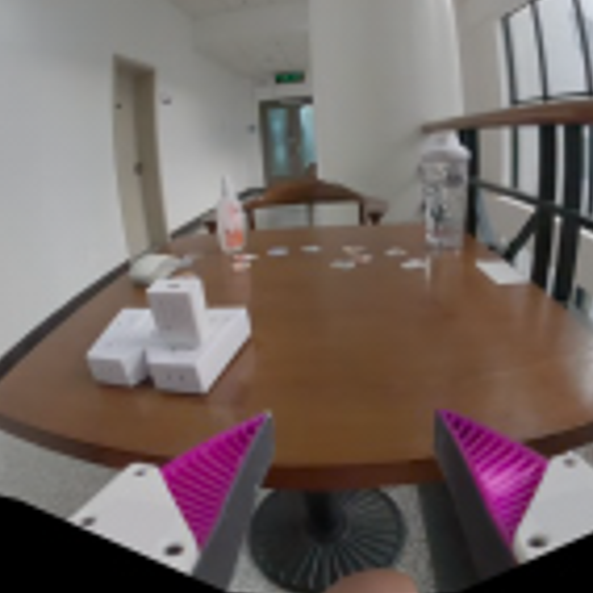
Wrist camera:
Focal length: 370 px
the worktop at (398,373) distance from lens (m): 0.31
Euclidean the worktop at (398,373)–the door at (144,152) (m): 4.03
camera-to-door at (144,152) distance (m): 3.54
